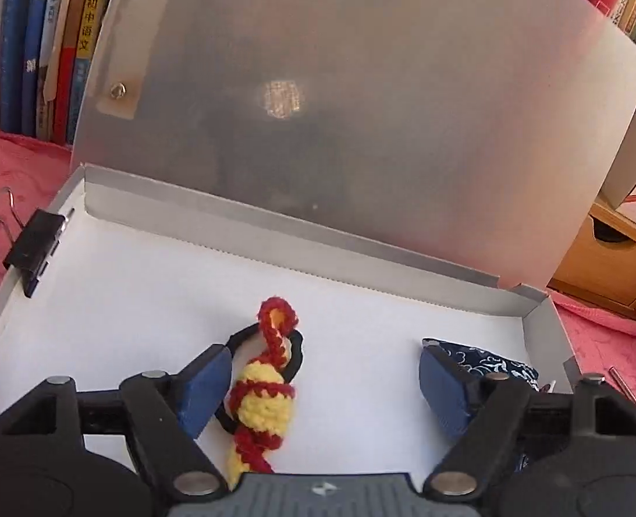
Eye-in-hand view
Input: Depth-wise, the spot at <254, 356> or the spot at <109, 349>: which comes first? Answer in JSON.
Output: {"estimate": "spot at <109, 349>"}
Input: How far off is the box @ <549, 335> from the crochet toy @ <263, 399> in cm? Answer in JSON.
Output: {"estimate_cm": 20.1}
Input: Is the spot at <547, 28> at a shallower depth than the crochet toy @ <263, 399>? Answer in JSON.
Output: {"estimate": false}
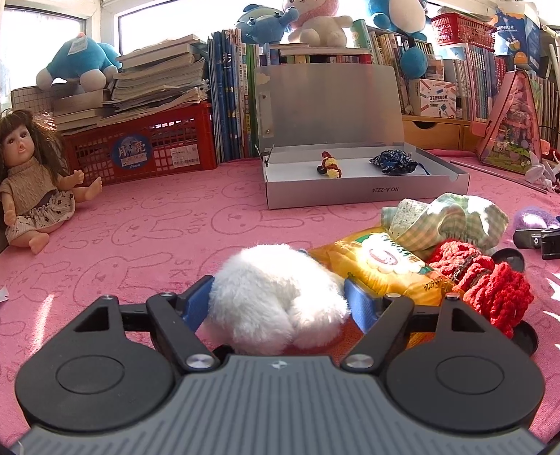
Input: Depth-wise, the spot at <408, 268> or the spot at <415, 40>: which comes first? Answer in JSON.
Output: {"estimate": "spot at <408, 268>"}
Input: How far off is the white plush @ <274, 298> from the pink mat @ <144, 222> in cm? Answer in JSON.
Output: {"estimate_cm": 26.7}
Input: Is the pink mat @ <144, 222> at a shallower depth than the white plush @ <274, 298>? Answer in JSON.
Output: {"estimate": false}
